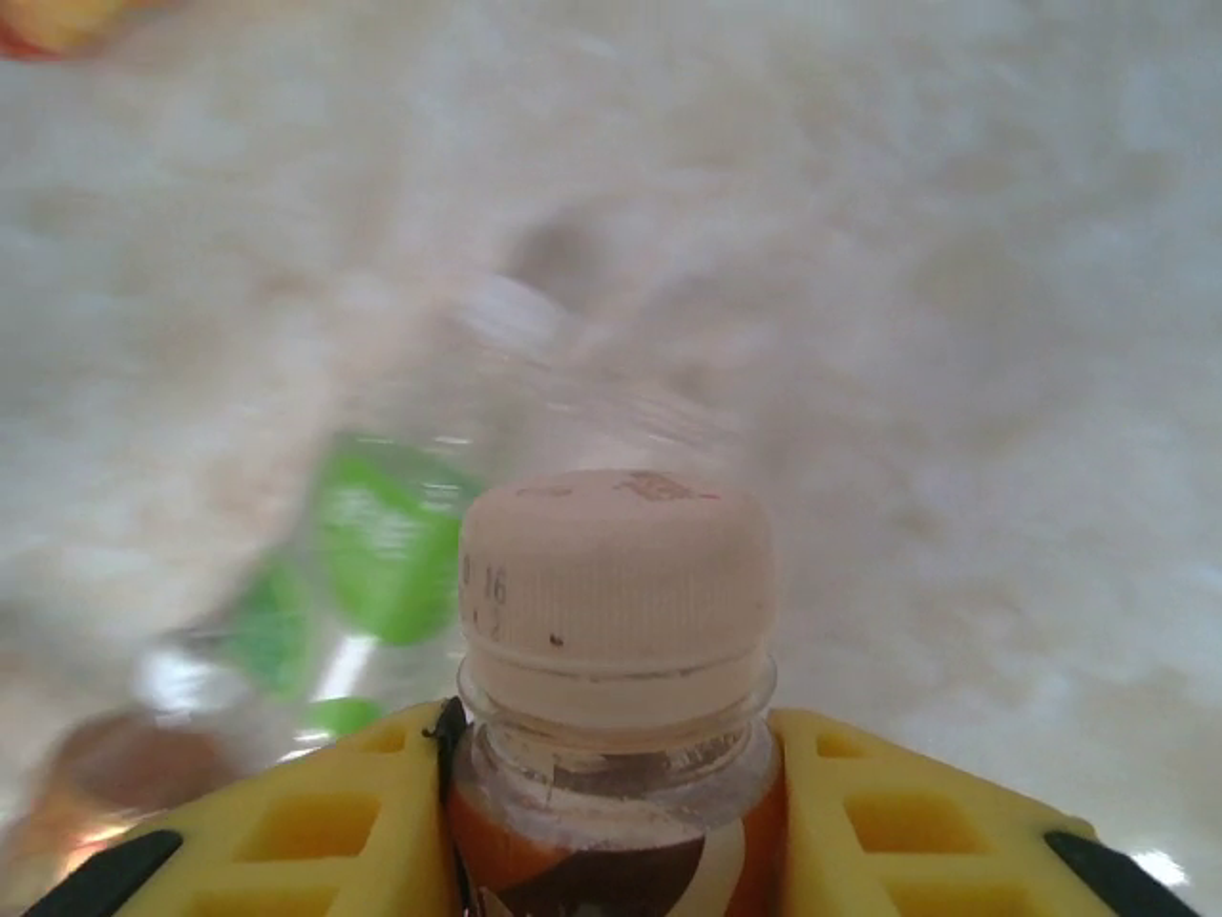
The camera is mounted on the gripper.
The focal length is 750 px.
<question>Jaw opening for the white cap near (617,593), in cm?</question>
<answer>3.1 cm</answer>
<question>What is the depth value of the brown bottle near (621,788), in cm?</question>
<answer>6.8 cm</answer>
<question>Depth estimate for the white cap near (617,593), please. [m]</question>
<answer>0.065 m</answer>
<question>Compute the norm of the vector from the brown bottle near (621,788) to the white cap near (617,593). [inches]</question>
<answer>0.7 in</answer>
